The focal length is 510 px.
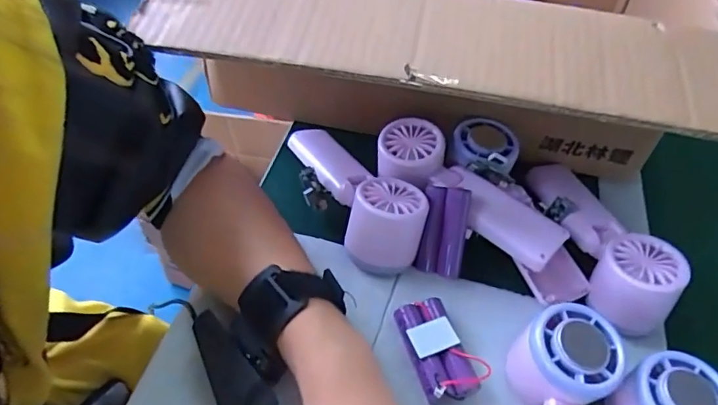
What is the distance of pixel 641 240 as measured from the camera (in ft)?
1.21

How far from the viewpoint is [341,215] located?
413mm

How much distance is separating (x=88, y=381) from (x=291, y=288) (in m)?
0.27

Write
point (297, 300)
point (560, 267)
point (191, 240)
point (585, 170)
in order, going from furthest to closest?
1. point (585, 170)
2. point (560, 267)
3. point (191, 240)
4. point (297, 300)

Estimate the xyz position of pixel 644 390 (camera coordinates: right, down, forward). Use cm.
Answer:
(17.1, 11.3, 30.5)

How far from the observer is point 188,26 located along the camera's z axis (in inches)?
16.54

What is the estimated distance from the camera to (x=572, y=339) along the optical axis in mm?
300

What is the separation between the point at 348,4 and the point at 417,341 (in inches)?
9.84

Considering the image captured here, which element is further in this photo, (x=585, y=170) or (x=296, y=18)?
(x=585, y=170)

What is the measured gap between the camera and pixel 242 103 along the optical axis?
1.623 ft

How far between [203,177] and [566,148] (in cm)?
31.2

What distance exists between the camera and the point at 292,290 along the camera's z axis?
11.53 inches

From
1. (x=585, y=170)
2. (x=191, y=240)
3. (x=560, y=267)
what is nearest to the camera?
(x=191, y=240)

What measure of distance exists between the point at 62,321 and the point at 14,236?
0.17m

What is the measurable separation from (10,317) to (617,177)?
486mm

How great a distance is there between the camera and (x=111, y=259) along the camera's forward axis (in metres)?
1.19

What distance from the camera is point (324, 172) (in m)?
0.42

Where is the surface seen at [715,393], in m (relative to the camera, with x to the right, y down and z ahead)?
(0.210, 0.112, 0.299)

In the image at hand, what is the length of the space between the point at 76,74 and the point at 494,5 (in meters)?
0.27

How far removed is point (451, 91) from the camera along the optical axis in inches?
11.98

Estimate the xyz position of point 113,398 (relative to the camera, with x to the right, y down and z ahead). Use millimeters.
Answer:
(-217, 173, 447)

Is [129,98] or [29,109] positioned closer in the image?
[29,109]

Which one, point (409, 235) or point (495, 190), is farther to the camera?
point (495, 190)
